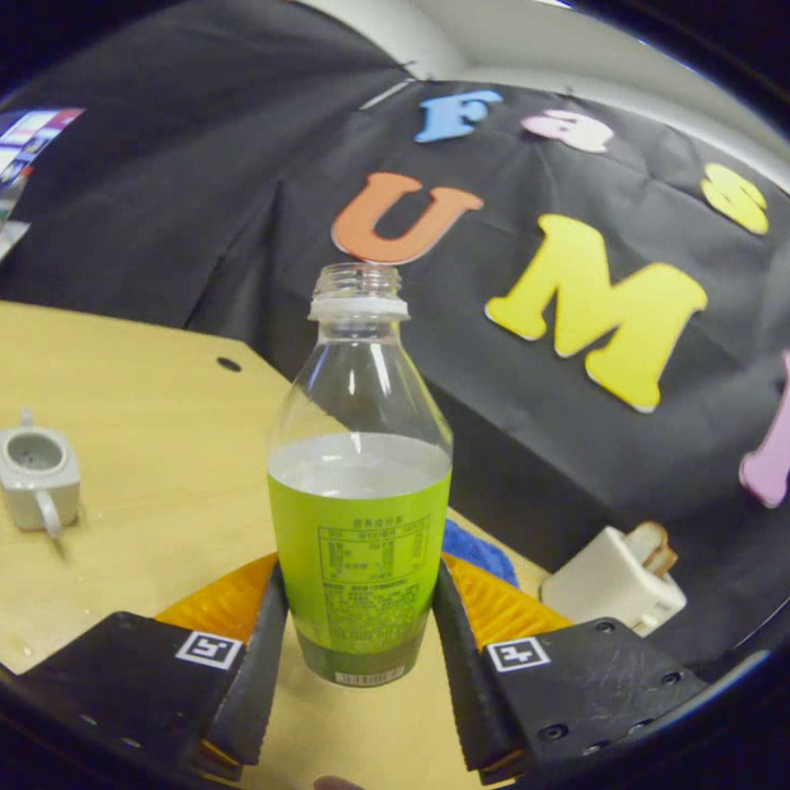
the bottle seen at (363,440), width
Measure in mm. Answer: Somewhere near 53 mm.
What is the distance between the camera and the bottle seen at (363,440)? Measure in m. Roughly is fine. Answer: Looks like 0.09 m.
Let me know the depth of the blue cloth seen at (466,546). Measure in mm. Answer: Close to 387 mm.
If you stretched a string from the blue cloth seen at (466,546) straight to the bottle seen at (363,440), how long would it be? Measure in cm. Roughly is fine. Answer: roughly 35 cm
